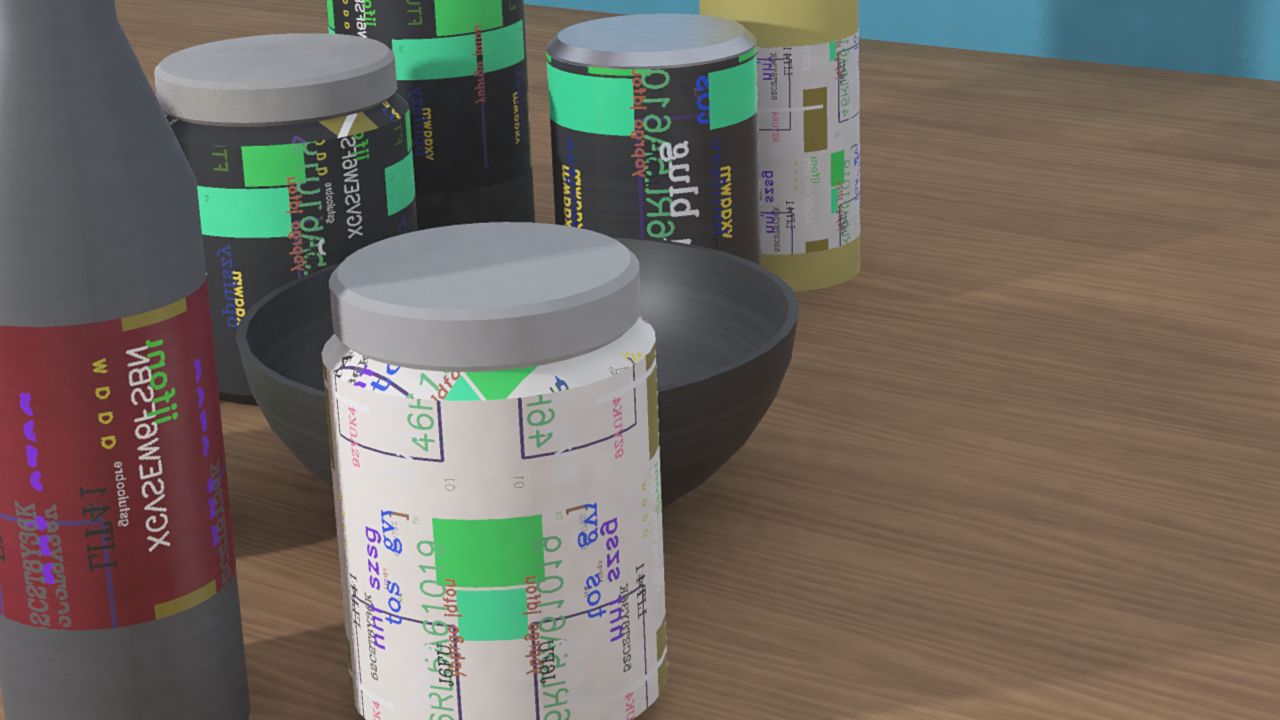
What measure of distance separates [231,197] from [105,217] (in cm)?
25.5

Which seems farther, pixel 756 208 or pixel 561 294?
pixel 756 208

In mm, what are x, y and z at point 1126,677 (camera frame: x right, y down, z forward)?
(123, 80, 605)

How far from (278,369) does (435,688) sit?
0.190 metres

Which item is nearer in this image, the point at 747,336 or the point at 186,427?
the point at 186,427

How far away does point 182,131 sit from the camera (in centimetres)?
79.0

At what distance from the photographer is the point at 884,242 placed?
0.970 metres

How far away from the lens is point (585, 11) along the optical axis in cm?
144.9

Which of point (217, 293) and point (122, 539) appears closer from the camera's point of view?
point (122, 539)

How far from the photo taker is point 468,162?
0.915 m

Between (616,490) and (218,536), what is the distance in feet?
0.322

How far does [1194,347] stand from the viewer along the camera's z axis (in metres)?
0.837

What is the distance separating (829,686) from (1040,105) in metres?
0.629

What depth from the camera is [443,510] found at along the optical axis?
1.797 ft

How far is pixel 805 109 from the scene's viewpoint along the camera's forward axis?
2.923ft

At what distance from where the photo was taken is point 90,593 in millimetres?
558

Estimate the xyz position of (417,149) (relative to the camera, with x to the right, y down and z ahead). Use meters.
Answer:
(-0.085, -0.080, 0.910)
